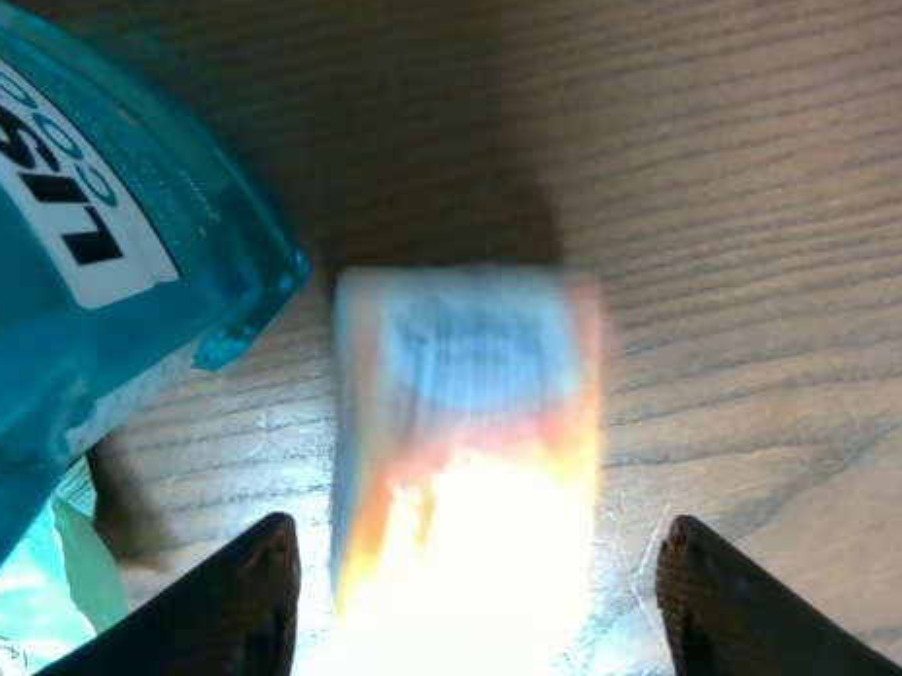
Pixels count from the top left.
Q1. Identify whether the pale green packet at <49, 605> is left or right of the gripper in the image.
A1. left

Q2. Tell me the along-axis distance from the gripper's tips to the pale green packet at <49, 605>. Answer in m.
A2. approximately 0.011 m

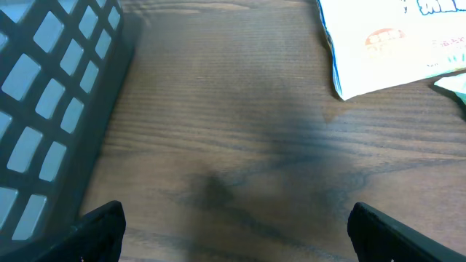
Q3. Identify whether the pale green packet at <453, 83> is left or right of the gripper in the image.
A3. right

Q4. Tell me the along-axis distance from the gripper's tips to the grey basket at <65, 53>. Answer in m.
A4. approximately 0.097 m

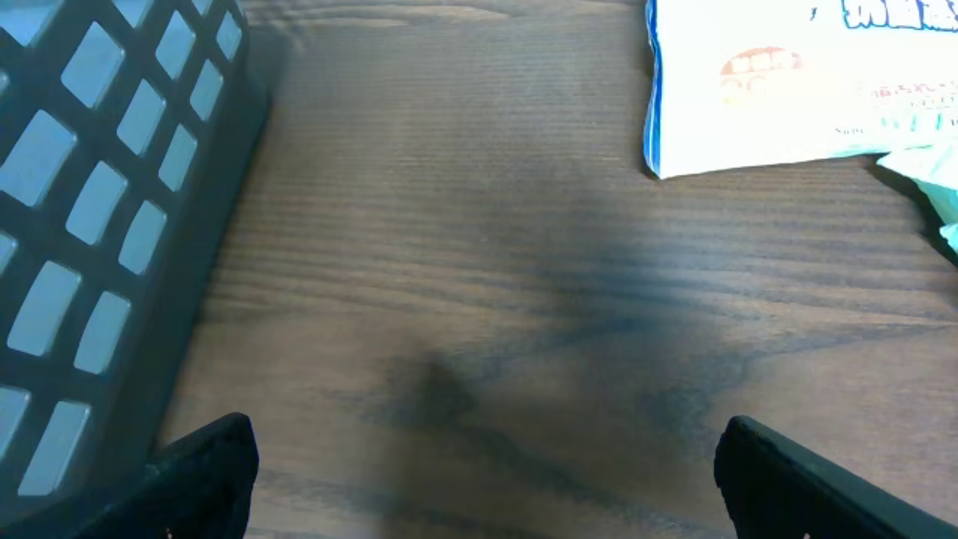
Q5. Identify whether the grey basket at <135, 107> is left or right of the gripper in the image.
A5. left

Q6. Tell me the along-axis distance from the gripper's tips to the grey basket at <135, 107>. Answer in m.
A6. approximately 0.099 m

